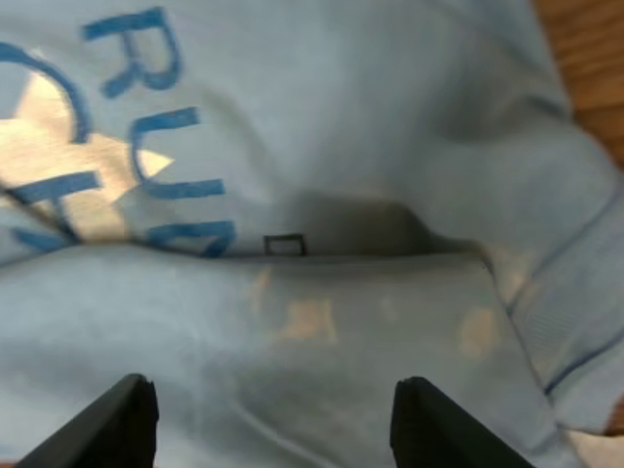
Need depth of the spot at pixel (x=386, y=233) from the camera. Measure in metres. about 0.176 m
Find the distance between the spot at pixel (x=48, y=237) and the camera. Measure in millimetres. about 191 mm
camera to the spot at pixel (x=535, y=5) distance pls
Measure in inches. about 5.9 in
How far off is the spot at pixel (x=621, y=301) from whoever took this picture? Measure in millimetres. about 173 mm
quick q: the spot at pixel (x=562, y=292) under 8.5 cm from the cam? no
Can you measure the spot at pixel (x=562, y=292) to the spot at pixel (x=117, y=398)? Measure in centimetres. about 14.7 cm
